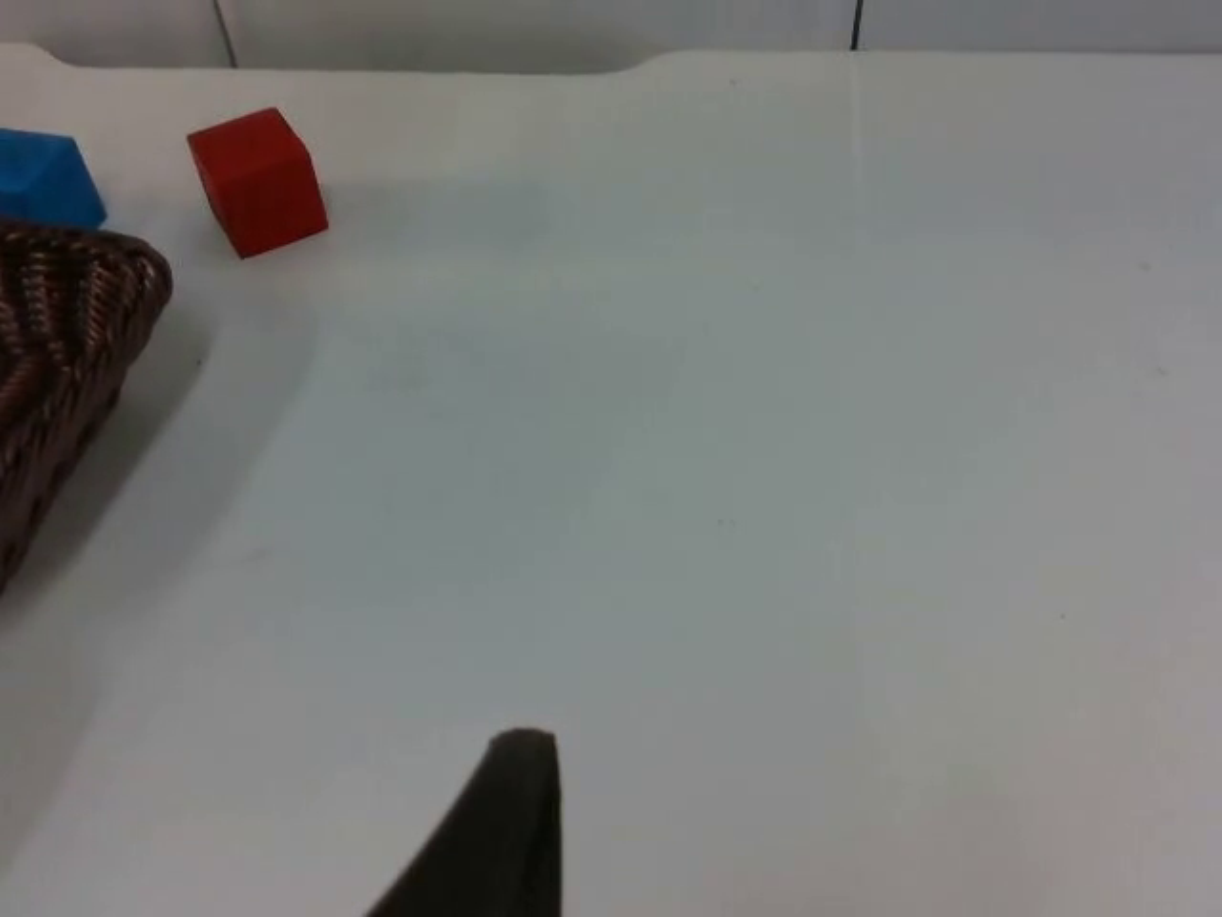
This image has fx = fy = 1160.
To set a cup down right next to the red cube at (256, 170), which side of the image should it go on, left or right?
Left.

If the blue cube at (44, 176) tows the red cube at (256, 170) behind it, which way is the pair heading in the image, left or right?
Left.

